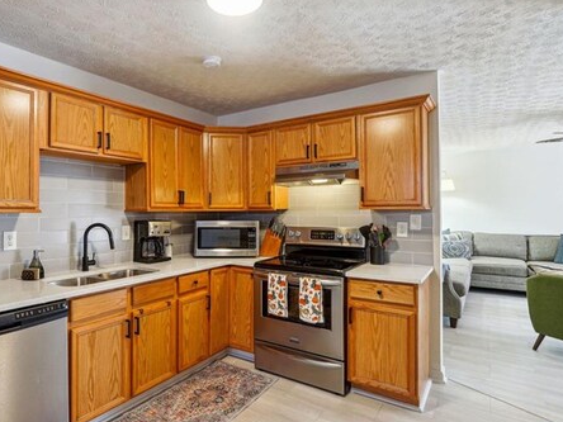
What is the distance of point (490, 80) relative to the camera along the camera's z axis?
336 cm

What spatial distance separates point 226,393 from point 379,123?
242cm

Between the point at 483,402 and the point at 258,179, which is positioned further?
the point at 258,179

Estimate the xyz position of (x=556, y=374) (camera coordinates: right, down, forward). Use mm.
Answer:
(2234, 1360, 3248)

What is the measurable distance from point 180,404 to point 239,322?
2.96 ft

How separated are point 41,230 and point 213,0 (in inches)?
75.6

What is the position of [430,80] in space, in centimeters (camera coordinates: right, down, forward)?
(118, -107, 307)

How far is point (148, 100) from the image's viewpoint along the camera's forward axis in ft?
10.5

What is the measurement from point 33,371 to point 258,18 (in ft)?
7.57

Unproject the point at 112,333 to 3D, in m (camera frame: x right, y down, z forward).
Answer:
(-1.08, 0.78, 2.08)

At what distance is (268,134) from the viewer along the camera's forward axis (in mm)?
3446

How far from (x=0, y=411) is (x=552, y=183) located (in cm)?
786

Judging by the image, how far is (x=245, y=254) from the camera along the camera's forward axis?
3.44m

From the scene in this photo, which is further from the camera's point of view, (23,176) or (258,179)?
(258,179)

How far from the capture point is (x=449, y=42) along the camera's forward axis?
253cm

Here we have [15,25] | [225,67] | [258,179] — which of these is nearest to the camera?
[15,25]

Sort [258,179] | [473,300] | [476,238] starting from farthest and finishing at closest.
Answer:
[476,238] > [473,300] > [258,179]

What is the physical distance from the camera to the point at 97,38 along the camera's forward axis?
2.11m

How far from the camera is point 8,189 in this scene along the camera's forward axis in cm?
187

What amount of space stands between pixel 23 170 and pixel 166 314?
4.53 feet

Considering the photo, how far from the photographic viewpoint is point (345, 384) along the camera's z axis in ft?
8.77

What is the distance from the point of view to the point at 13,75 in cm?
189

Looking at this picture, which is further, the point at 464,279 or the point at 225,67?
the point at 464,279
